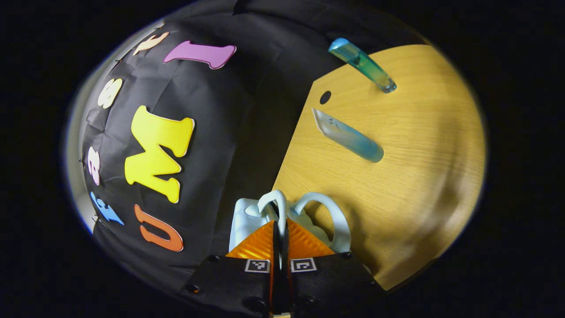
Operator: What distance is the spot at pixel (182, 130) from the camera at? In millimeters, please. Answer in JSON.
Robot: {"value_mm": 367}
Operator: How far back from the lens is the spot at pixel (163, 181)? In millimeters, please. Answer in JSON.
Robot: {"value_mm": 370}
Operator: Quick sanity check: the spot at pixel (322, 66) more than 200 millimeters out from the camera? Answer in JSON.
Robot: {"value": true}
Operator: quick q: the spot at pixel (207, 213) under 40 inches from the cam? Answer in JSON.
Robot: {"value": true}
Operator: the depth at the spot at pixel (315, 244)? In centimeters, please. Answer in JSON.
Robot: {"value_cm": 8.9}
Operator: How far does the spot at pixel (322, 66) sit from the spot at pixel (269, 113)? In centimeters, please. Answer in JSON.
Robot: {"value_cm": 35.1}
